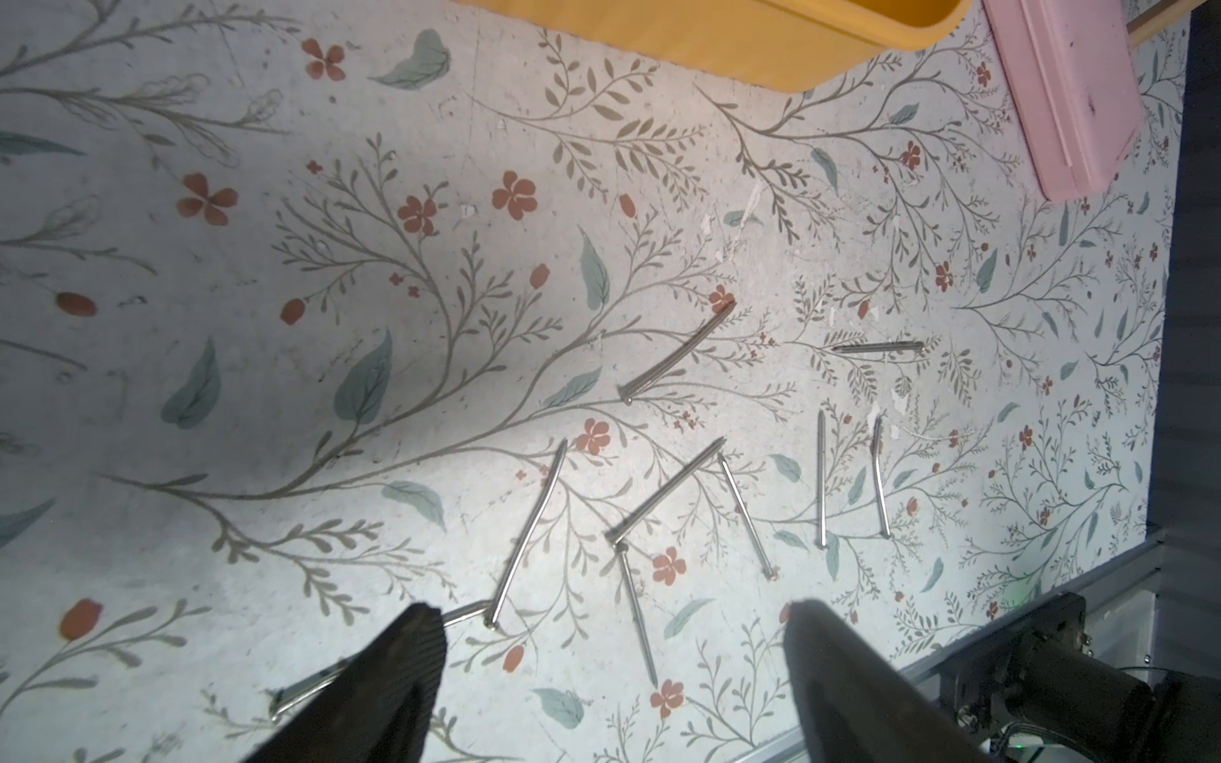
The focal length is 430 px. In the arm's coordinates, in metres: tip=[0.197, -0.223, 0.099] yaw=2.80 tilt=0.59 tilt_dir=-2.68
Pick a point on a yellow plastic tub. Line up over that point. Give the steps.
Yellow plastic tub: pixel (782, 46)
Going straight down, the gripper lands at: (520, 504)
Gap right in the image ≈ 0.091 m
Gap up in the image ≈ 0.164 m
Image right, in the arm's axes = (cos(yaw), sin(yaw)) = (cos(2.80), sin(2.80)) = (-0.942, 0.335)
Image up, in the arm's axes = (-sin(yaw), cos(yaw)) = (-0.335, -0.942)
Move = gap right × image right + gap up × image up = 0.091 × (-0.942, 0.335) + 0.164 × (-0.335, -0.942) = (-0.141, -0.124) m
Target = tip + move = (0.197, -0.223) + (-0.141, -0.124) = (0.056, -0.347) m
Length of the move = √((-0.141)² + (-0.124)²) = 0.188 m
Lined up before moving (within 0.02 m)? 0.188 ≥ 0.02, so no
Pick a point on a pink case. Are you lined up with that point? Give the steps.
Pink case: pixel (1062, 41)
Going straight down, the gripper lands at: (520, 504)
Gap right in the image ≈ 0.322 m
Gap up in the image ≈ 0.232 m
Image right, in the arm's axes = (cos(yaw), sin(yaw)) = (cos(2.80), sin(2.80)) = (-0.942, 0.335)
Image up, in the arm's axes = (-sin(yaw), cos(yaw)) = (-0.335, -0.942)
Move = gap right × image right + gap up × image up = 0.322 × (-0.942, 0.335) + 0.232 × (-0.335, -0.942) = (-0.381, -0.111) m
Target = tip + move = (0.197, -0.223) + (-0.381, -0.111) = (-0.184, -0.334) m
Length of the move = √((-0.381)² + (-0.111)²) = 0.397 m
Lined up (within 0.02 m)? 0.397 ≥ 0.02, so no
